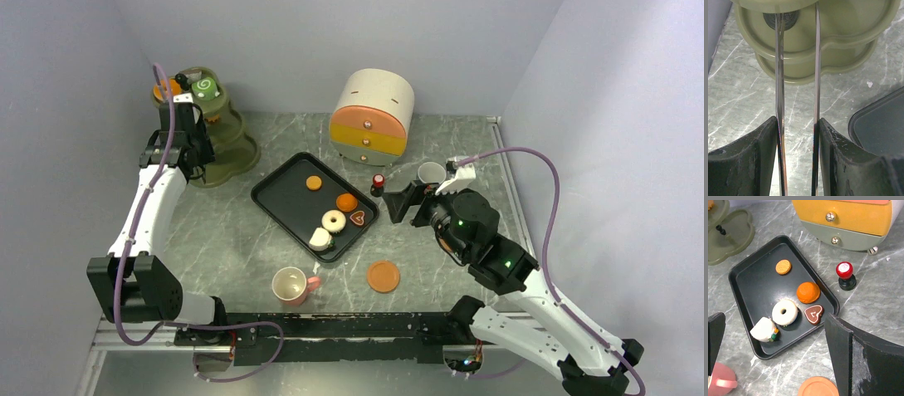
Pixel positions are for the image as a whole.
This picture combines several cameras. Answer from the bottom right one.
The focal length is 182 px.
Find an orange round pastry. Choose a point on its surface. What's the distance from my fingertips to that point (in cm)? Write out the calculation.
Where the fingertips would meet: pixel (774, 317), depth ≈ 14.9 cm
Orange round pastry: pixel (808, 292), depth ≈ 46.3 cm
Forward = object depth - fingertip depth = 46.3 - 14.9 = 31.4 cm
Right of the fingertips ≈ 7.5 cm
Down from the fingertips ≈ -2.4 cm
Distance = √(forward² + right² + down²) = √(31.4² + 7.5² + (-2.4)²) = 32.4 cm
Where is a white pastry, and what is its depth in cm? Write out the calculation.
Location: (764, 329)
Opposite edges: (756, 323), (774, 339)
Apparent size = √((774 - 756)² + (339 - 323)²) = 24 px
True size ≈ 6.2 cm
Distance = focal length × true size / apparent size = 182 × 6.2 / 24 = 47.0 cm
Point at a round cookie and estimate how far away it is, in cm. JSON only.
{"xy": [783, 266], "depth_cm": 54.7}
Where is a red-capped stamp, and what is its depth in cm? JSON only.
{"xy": [845, 275], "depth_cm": 39.3}
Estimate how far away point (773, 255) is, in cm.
60.2
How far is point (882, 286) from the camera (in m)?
0.416
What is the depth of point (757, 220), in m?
0.724
